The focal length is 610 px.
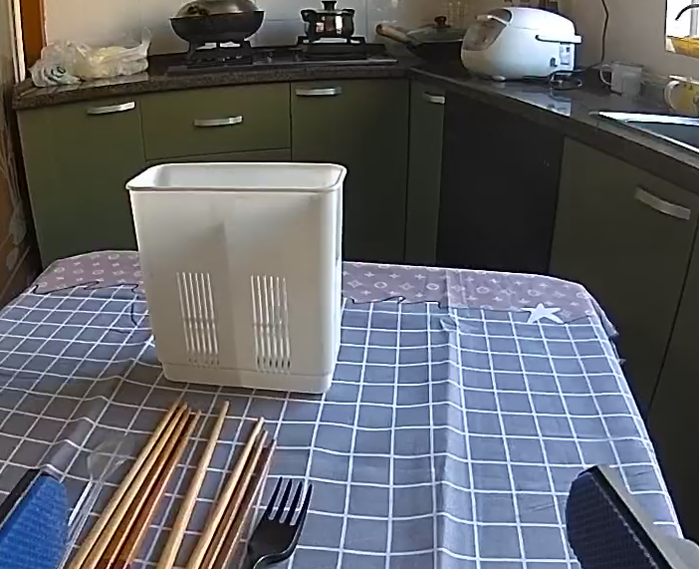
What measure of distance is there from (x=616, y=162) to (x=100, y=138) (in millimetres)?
1473

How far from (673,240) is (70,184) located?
168.9cm

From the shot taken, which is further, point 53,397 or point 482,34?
point 482,34

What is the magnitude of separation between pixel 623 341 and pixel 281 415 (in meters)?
0.84

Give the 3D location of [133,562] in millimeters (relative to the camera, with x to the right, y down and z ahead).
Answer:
(-117, 152, 297)

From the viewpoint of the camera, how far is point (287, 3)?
2.21 metres

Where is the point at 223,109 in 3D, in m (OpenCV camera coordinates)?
(-0.384, -0.546, 1.823)

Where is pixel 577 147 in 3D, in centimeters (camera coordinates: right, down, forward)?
(44.5, -26.7, 112.1)

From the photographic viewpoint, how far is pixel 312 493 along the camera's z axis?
0.35 metres

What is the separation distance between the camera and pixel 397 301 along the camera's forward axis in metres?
0.58

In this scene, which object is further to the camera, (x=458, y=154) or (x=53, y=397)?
(x=458, y=154)

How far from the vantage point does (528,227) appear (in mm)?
1363

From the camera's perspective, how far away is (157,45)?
2.14 meters

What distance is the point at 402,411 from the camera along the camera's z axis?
42.6cm

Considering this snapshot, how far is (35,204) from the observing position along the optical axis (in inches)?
70.51

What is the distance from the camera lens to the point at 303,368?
0.43m

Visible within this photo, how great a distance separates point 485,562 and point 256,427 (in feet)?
0.59

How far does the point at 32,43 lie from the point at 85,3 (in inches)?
10.94

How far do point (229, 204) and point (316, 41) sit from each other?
6.171ft

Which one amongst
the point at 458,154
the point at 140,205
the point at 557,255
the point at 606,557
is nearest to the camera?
the point at 606,557

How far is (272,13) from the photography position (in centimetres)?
220.9

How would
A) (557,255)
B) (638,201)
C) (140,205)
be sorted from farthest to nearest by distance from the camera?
(557,255) → (638,201) → (140,205)

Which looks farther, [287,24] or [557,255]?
[287,24]
